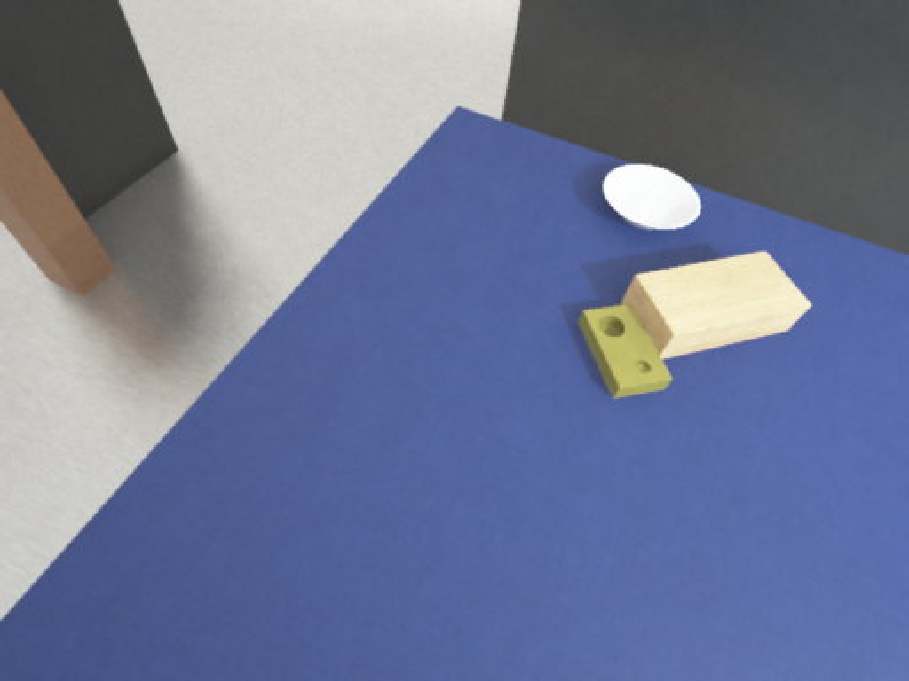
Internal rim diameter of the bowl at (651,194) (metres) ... 0.12
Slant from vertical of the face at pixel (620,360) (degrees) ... 89
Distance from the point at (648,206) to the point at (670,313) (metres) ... 0.22
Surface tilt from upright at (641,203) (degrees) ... 90
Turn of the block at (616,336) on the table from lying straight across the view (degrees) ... 77
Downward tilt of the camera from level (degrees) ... 54
